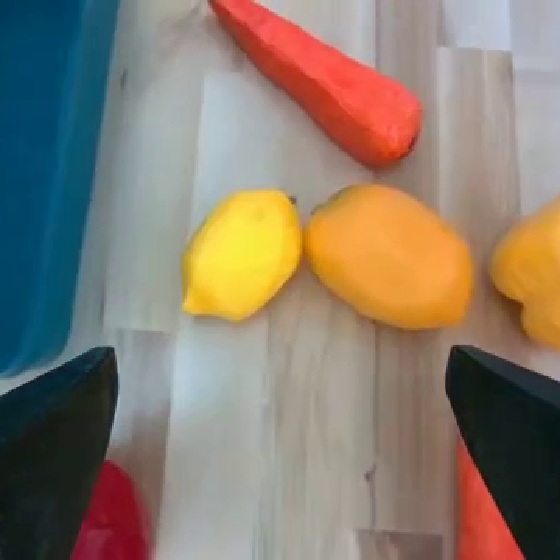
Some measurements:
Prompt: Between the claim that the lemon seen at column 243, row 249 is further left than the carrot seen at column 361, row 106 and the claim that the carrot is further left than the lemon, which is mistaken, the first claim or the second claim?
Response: The second claim.

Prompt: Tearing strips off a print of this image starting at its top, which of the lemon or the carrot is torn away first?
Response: The carrot.

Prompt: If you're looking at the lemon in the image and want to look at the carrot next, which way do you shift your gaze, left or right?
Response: Right.

